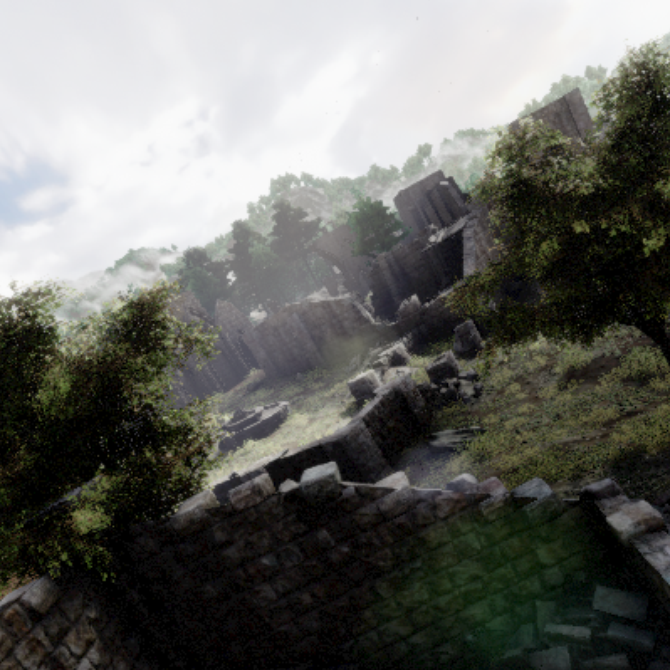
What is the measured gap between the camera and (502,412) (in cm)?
2182

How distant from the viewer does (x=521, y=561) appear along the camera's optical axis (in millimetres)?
9682

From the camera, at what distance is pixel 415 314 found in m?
38.7

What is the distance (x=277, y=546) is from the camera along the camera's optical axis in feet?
32.5

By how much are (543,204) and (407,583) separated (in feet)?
31.2

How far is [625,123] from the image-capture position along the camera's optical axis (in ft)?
42.3

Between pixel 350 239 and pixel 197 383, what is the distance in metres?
29.2

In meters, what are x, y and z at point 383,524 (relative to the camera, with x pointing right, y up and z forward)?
(0.93, -3.61, 9.76)

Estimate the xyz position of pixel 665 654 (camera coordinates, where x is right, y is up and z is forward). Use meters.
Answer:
(5.56, -5.35, 7.91)

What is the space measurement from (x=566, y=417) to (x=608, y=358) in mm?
4166

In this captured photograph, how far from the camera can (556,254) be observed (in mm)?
12373

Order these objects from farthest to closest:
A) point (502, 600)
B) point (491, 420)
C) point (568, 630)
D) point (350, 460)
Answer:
point (491, 420) > point (350, 460) > point (502, 600) > point (568, 630)

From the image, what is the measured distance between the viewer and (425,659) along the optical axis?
987cm

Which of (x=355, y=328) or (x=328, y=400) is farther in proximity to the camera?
(x=355, y=328)

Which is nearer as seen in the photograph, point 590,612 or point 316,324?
point 590,612

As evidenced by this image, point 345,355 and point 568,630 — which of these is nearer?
point 568,630

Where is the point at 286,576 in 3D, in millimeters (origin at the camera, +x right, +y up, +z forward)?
(-925, -4659, 9932)

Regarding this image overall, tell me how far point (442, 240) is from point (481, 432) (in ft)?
80.9

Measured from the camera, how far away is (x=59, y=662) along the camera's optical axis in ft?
26.5

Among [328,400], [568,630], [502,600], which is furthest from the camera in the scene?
[328,400]

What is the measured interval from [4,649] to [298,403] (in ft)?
96.1

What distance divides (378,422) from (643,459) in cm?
1038

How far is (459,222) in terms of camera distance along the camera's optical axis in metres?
43.5
